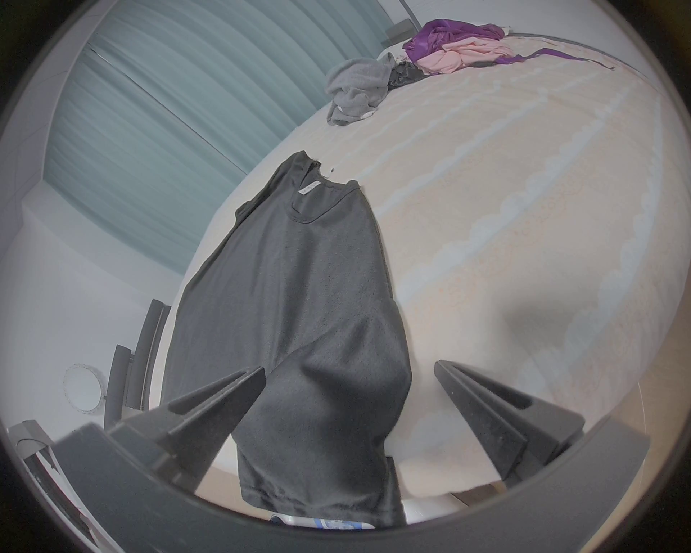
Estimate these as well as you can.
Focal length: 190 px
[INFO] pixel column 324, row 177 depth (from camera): 9.9 in.
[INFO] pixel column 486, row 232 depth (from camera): 3.7 in.
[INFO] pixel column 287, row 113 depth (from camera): 42.2 in.
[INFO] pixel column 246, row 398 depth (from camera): 2.8 in.
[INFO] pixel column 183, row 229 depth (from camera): 62.3 in.
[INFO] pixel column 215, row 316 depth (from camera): 10.1 in.
